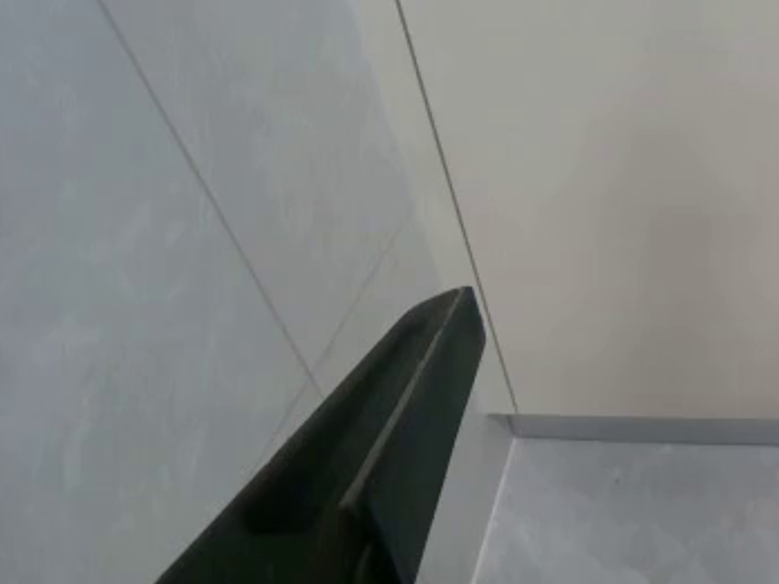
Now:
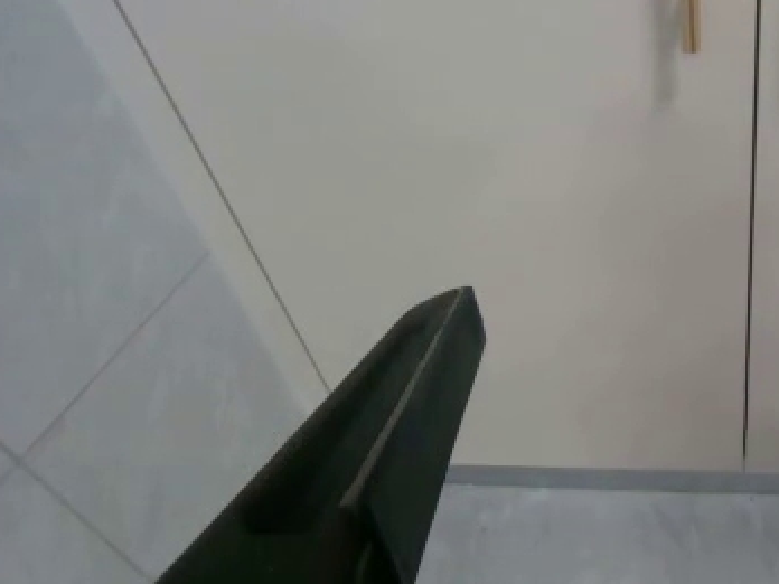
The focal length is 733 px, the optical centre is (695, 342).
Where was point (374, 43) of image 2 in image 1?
[617, 0]
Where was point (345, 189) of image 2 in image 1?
[558, 139]
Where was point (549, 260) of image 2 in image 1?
[736, 209]
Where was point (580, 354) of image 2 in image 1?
[747, 302]
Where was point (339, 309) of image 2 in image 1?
[526, 258]
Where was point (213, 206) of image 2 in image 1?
[428, 157]
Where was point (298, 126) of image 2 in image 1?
[528, 79]
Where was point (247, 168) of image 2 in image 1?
[469, 120]
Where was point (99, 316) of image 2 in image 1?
[347, 252]
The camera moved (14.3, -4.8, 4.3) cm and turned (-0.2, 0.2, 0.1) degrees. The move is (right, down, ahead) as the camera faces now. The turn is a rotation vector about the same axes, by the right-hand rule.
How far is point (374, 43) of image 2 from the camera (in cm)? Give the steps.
In image 1: (617, 0)
Lens distortion: small
Corrected for the turn = (617, 0) rotated by (0.2, -0.2, -0.1) degrees = (614, -3)
Disparity in x = 614 - 374 = 240 px
Pixels from centre = 614 - 695 = -81 px
Depth = (focal length * move right - pixels from centre * move ahead) / disparity = (733 * 14.3 - (-81) * 4.3) / 240 = (10481.9 - (-348.3)) / 240 = 10830.2 / 240 = 45.1 cm
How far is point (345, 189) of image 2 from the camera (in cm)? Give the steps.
In image 1: (558, 139)
Lens distortion: small
Corrected for the turn = (558, 139) rotated by (0.2, -0.2, -0.1) degrees = (555, 136)
Disparity in x = 555 - 345 = 210 px
Pixels from centre = 555 - 695 = -140 px
Depth = (focal length * move right - pixels from centre * move ahead) / disparity = (733 * 14.3 - (-140) * 4.3) / 210 = (10481.9 - (-602)) / 210 = 11083.9 / 210 = 52.8 cm
